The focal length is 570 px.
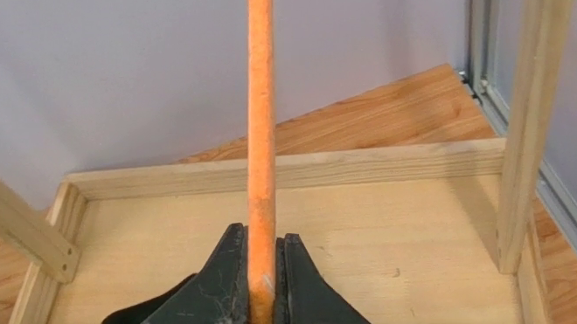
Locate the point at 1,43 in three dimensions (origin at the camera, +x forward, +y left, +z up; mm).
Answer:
(591, 306, 126)

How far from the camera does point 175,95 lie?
706 mm

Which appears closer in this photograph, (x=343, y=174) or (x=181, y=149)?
(x=343, y=174)

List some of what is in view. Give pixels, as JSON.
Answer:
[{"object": "thin orange plastic hanger", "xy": [257, 66]}]

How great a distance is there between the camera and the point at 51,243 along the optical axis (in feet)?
2.185

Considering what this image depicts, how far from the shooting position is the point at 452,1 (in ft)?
2.325

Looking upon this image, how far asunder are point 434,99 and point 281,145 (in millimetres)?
210

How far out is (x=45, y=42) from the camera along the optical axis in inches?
23.83

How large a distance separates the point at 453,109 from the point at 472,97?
4.4cm

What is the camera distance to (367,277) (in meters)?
0.615

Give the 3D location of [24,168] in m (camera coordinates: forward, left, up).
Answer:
(0.728, 0.349, -0.009)

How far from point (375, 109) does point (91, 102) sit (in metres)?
0.366

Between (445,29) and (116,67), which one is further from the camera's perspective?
(445,29)

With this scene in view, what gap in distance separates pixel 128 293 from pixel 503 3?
56.4cm

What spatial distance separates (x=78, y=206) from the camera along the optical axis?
75.0 cm

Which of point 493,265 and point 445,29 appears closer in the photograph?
point 493,265

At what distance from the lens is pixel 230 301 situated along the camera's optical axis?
0.095 meters

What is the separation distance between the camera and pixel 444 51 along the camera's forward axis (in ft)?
2.520
